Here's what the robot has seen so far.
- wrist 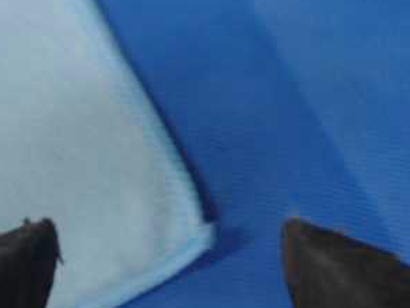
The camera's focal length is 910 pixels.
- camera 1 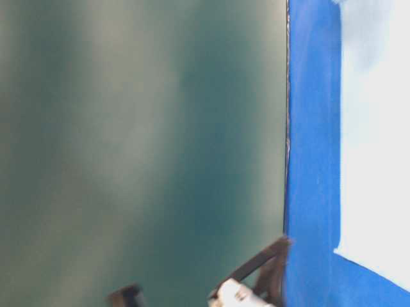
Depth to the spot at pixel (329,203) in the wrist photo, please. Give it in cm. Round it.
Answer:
The depth is 24 cm.
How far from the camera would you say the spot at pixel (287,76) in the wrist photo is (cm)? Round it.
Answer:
I'd say 25 cm.
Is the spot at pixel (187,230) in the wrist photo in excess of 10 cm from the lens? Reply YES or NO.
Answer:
YES.
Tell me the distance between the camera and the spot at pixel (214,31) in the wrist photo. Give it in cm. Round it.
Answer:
Approximately 25 cm.
